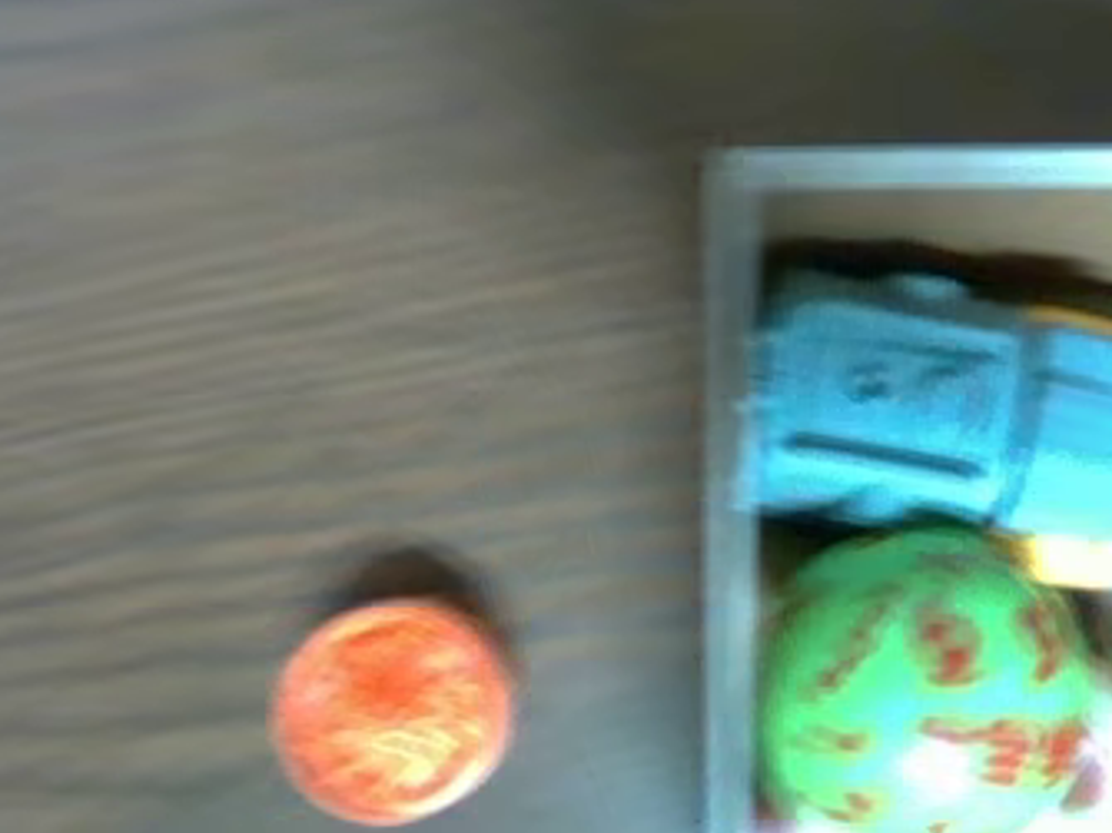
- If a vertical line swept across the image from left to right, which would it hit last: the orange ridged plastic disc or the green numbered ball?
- The green numbered ball.
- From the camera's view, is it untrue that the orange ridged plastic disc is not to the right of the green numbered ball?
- No.
